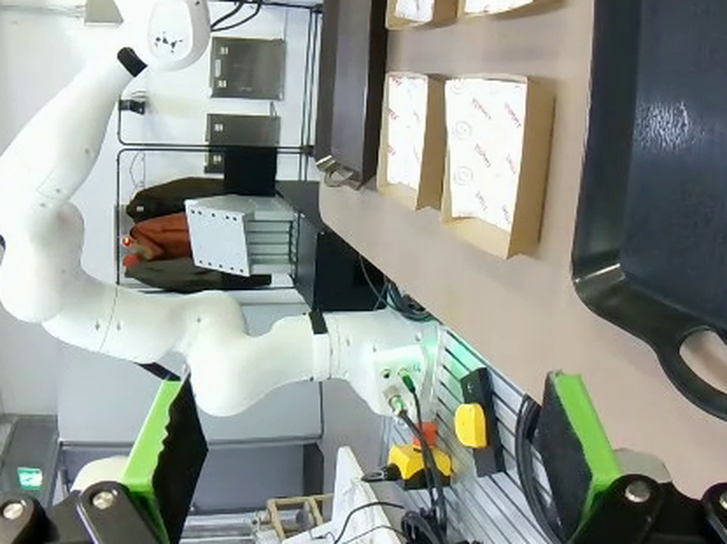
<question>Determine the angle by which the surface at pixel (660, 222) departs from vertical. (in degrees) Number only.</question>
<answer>88</answer>
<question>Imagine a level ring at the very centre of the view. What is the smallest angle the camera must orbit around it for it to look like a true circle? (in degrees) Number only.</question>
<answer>73</answer>
